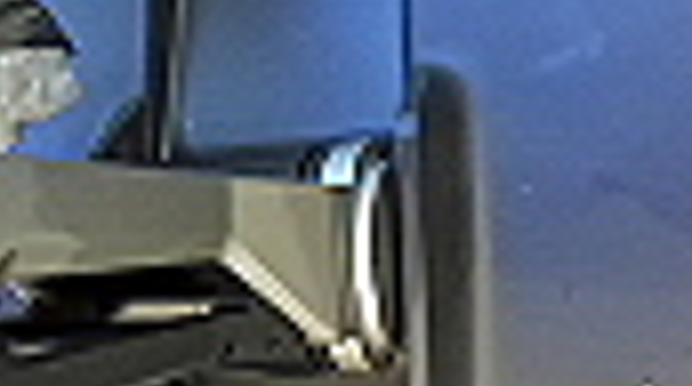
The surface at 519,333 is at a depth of 15.2 in.
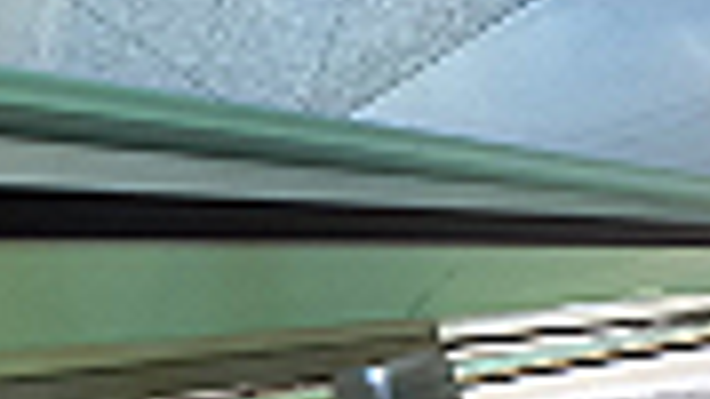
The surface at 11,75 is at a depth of 5.1 in.
